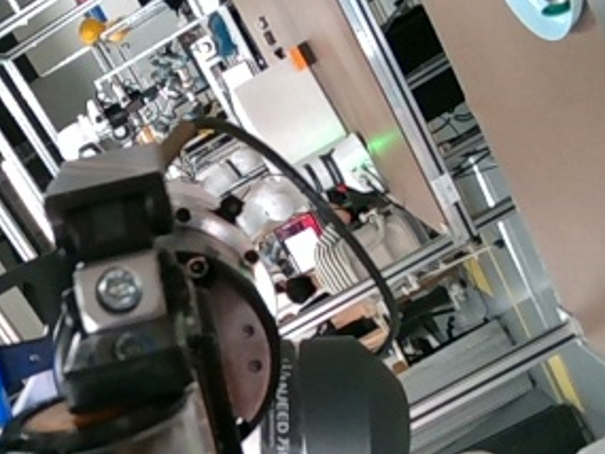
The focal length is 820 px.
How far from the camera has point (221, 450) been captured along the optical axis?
0.518 ft

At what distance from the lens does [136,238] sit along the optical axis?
0.15 m

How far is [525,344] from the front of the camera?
1633 mm

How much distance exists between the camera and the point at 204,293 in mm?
259

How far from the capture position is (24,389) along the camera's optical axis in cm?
21.9

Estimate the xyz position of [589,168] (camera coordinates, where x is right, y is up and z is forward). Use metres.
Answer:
(0.378, 0.074, 1.155)

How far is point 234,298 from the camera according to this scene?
0.858 feet

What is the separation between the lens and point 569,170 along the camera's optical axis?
1.23m

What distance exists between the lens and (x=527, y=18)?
3.278ft

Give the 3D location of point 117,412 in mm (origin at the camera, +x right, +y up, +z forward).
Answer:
(-31, -31, 132)

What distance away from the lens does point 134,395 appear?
13.6 cm
